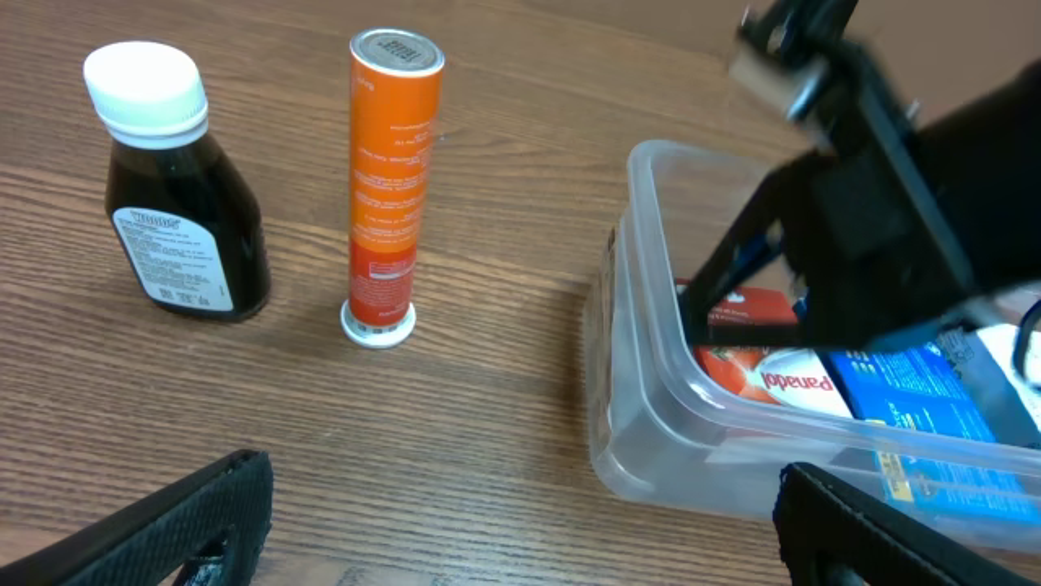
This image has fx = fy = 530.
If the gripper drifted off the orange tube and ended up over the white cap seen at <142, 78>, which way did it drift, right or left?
Left.

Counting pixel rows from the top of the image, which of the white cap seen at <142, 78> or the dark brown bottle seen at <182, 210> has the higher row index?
The dark brown bottle.

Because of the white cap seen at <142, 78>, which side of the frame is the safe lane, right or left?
Right.

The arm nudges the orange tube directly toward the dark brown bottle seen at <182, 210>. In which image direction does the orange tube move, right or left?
Left.

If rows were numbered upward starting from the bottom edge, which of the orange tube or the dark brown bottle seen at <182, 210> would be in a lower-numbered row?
The dark brown bottle.

